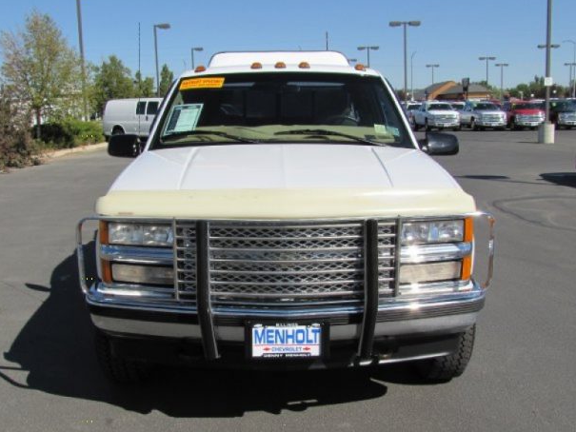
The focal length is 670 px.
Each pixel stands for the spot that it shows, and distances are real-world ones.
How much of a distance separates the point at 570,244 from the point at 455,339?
18.1 ft

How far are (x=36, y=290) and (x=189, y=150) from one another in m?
2.90

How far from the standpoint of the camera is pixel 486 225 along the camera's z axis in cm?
991

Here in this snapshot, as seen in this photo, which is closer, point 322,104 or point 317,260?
point 317,260

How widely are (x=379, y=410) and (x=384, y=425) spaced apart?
0.65 ft

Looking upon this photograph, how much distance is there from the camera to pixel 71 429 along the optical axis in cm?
366

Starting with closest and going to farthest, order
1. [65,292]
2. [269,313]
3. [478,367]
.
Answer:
[269,313] < [478,367] < [65,292]

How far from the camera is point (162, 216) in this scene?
340 centimetres

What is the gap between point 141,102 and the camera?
96.7ft

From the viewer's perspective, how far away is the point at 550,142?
2670 cm

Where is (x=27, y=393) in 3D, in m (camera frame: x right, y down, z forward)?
(-1.64, 1.12, 4.13)

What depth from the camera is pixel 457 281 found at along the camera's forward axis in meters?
3.62

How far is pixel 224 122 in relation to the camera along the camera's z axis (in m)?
5.18

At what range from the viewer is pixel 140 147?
5735mm

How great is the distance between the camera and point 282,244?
3.39m

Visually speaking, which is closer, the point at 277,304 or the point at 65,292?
the point at 277,304

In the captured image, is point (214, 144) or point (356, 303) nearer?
point (356, 303)

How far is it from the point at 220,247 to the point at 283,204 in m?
0.40

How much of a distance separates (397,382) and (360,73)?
8.00 feet

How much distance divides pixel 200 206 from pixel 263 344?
77 centimetres

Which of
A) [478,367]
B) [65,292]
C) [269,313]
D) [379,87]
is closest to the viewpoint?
[269,313]

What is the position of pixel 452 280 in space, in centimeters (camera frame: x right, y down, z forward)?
(89, 35, 362)

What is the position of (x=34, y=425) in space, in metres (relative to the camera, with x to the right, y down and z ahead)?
(-1.42, 1.18, 3.69)
